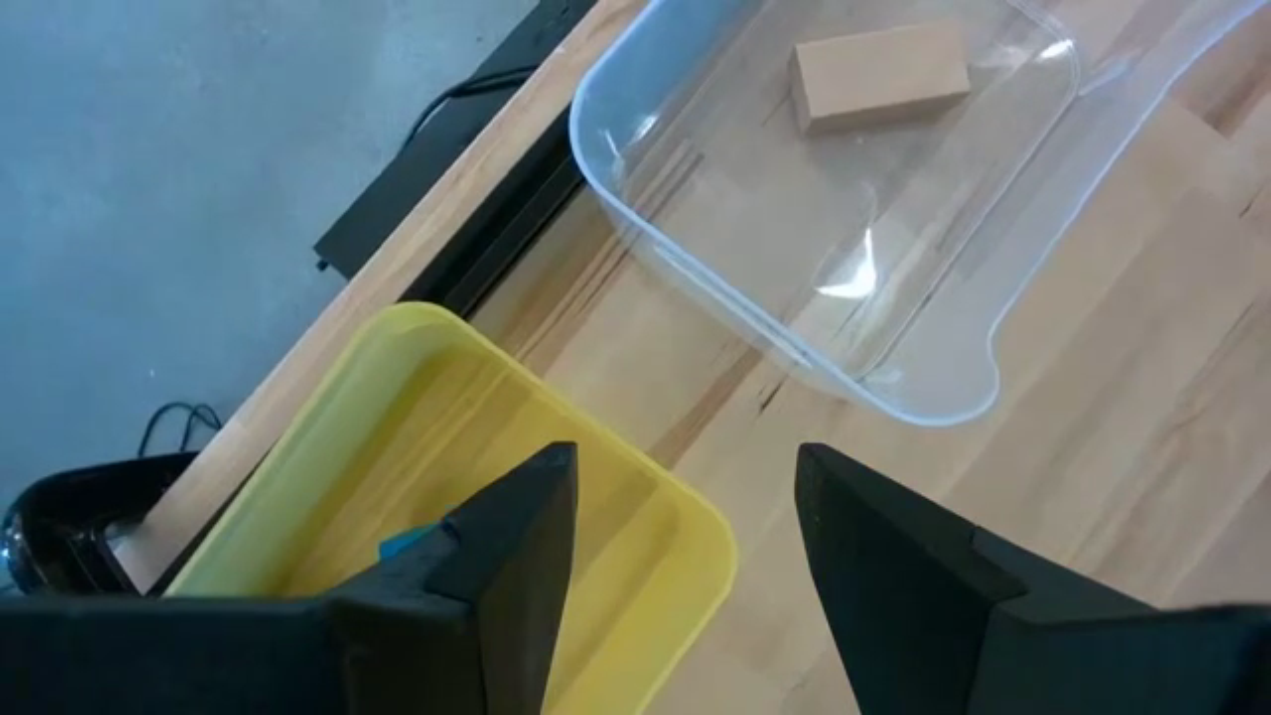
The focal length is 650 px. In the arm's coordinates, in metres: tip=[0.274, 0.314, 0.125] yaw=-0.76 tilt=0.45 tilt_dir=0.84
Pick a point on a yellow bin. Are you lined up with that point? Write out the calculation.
Yellow bin: pixel (425, 416)
Where the gripper would land: (672, 449)
Offset right in the picture ~ -0.093 m
Offset up in the picture ~ 0.012 m
Picture right, in the arm's axes = (cos(yaw), sin(yaw)) = (cos(-0.76), sin(-0.76)) = (0.725, -0.689)
Picture up, in the arm's axes = (-sin(yaw), cos(yaw)) = (0.689, 0.725)
Move = offset right * picture right + offset up * picture up = -0.093 * (0.725, -0.689) + 0.012 * (0.689, 0.725) = (-0.059, 0.073) m
Goal = tip + move = (0.274, 0.314) + (-0.059, 0.073) = (0.215, 0.387) m
Length of the move = sqrt((-0.059)**2 + 0.073**2) = 0.094 m
Lined up (within 0.02 m)? 0.094 >= 0.02, so no
